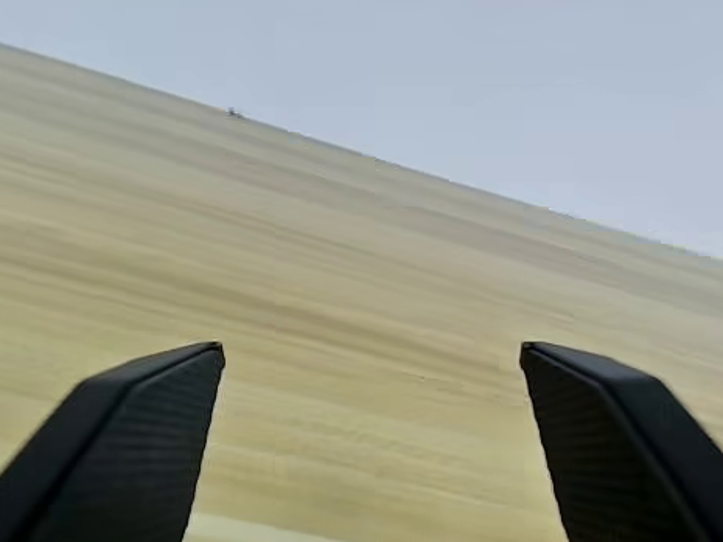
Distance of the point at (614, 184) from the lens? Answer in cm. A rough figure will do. around 56 cm
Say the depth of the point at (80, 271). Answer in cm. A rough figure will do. around 22 cm
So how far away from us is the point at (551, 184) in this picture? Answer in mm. around 566 mm
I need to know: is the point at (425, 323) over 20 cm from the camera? yes
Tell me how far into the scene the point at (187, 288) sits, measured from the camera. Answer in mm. around 232 mm
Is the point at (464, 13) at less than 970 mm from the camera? yes
